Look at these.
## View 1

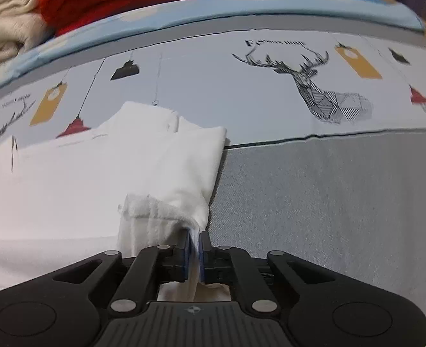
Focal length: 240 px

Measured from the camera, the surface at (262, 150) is 10.6 in away.
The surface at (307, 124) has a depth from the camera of 11.3 in.
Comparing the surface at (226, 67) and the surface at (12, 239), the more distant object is the surface at (226, 67).
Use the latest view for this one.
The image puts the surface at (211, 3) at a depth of 21.6 in.
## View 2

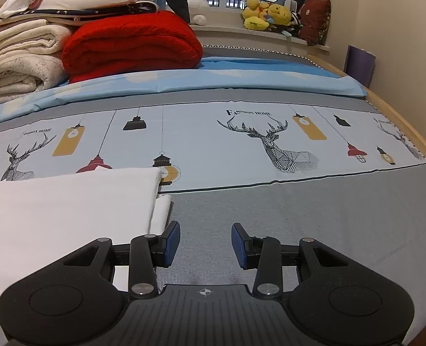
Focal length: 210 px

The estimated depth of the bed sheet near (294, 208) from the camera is 13.1 in.
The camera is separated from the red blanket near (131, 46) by 26.0 in.
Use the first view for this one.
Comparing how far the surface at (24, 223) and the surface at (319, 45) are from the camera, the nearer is the surface at (24, 223).
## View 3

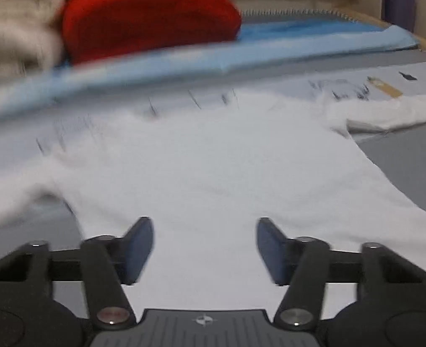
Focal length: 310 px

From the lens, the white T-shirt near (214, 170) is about 18.9 in away.
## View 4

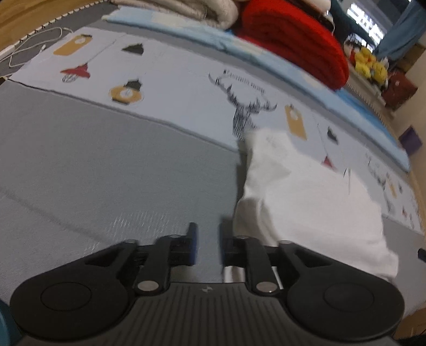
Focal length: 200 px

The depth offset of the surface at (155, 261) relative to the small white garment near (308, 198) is -11.1 in.
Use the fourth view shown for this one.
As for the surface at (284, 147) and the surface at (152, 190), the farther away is the surface at (284, 147).
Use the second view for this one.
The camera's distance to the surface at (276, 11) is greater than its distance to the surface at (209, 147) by 26.3 in.
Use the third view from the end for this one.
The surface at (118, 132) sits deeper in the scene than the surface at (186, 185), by 4.2 in.
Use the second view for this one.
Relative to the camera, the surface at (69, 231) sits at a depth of 10.3 in.
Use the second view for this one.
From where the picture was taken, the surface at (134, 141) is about 17.4 in away.
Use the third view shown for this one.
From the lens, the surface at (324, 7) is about 61.5 in away.
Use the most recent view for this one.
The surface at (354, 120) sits 28.9 in from the camera.
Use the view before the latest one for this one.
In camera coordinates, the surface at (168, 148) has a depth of 21.0 in.
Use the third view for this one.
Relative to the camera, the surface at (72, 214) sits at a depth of 16.0 in.
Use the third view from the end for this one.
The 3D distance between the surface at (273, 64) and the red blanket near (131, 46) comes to 28.2 in.
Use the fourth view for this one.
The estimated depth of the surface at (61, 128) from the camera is 9.7 in.
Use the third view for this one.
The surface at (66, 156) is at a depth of 20.3 in.
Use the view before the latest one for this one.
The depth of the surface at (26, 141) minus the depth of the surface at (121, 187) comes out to 4.1 in.
